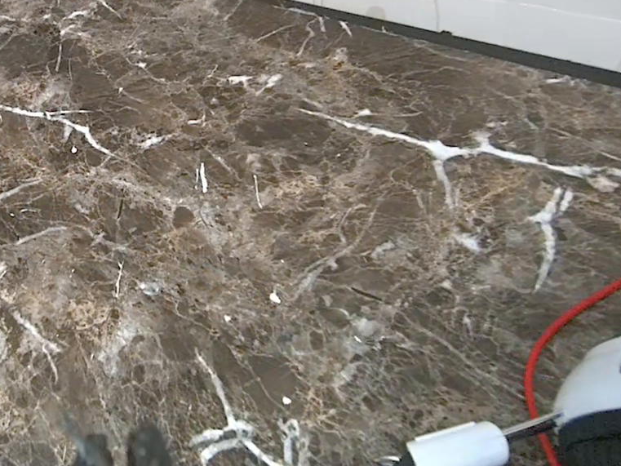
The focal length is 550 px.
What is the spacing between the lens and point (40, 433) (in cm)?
30.9

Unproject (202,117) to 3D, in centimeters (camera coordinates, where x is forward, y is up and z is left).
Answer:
(43.7, 8.6, 8.4)

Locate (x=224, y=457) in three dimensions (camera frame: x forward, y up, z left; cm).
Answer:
(30.9, -11.0, 4.8)

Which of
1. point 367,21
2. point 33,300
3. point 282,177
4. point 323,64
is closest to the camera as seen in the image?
point 33,300

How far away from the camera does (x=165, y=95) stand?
453 mm

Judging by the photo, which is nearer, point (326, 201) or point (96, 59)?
point (326, 201)

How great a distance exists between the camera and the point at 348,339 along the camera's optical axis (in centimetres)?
34.3

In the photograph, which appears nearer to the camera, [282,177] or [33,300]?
[33,300]

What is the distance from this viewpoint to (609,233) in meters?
0.378

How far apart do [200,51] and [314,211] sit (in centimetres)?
19.2

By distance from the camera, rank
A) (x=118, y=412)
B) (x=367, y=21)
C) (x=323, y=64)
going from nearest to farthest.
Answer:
(x=118, y=412), (x=323, y=64), (x=367, y=21)

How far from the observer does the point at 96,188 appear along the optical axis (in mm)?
402

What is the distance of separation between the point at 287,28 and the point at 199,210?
0.191 m

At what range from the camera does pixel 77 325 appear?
345mm

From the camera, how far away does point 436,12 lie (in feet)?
1.626

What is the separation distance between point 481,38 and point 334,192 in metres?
0.195

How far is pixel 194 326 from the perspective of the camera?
0.345m

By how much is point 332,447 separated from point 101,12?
436mm

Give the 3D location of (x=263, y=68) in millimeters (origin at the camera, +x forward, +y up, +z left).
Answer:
(462, 128, 37)

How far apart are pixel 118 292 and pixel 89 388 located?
0.061 meters

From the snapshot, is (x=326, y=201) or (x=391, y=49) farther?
(x=391, y=49)

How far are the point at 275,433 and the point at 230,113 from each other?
0.227 metres

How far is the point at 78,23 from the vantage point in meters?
0.518
